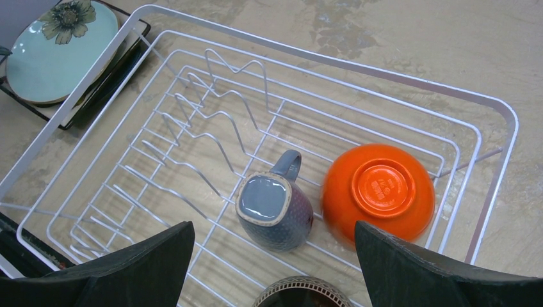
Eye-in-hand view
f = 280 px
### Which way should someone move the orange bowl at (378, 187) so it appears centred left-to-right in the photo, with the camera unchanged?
Left

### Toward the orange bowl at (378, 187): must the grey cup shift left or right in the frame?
Right

